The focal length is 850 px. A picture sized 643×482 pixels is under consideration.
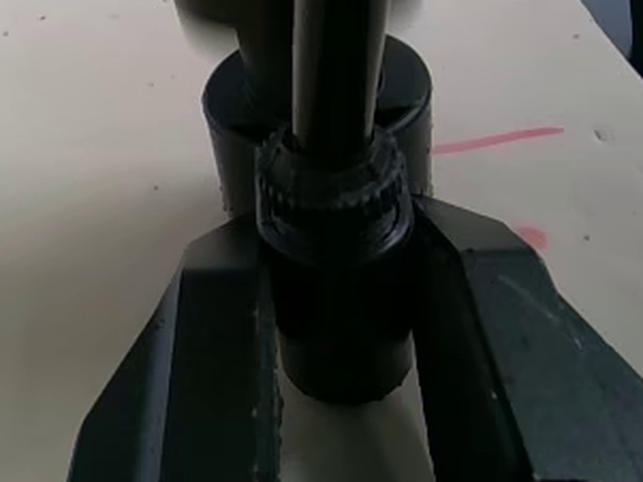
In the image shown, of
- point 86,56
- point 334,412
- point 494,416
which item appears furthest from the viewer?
point 86,56

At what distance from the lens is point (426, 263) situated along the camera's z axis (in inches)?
3.37

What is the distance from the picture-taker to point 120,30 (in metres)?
0.15

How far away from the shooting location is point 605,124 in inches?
5.09

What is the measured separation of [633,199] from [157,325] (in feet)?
0.24

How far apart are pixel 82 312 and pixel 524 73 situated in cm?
7.9

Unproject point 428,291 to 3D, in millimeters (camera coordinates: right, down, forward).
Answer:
(10, 5, 85)

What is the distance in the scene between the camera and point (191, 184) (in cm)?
12.3

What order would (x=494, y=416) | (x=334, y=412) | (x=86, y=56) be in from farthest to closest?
(x=86, y=56) > (x=334, y=412) > (x=494, y=416)

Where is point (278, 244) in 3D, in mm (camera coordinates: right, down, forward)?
(-4, 0, 84)

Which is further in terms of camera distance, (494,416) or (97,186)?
(97,186)

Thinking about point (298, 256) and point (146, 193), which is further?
point (146, 193)

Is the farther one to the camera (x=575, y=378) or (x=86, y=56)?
(x=86, y=56)

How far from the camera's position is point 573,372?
0.227 ft

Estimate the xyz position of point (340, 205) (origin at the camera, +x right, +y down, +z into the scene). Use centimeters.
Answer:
(0.2, -0.3, 7.9)

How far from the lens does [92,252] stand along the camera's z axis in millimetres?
114

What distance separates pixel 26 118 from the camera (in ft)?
0.44

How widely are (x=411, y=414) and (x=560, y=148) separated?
1.93 inches

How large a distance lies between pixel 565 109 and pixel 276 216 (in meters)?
0.07

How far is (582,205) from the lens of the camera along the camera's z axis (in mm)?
119

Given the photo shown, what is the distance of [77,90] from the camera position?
139 mm

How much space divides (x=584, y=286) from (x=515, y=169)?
0.86 inches
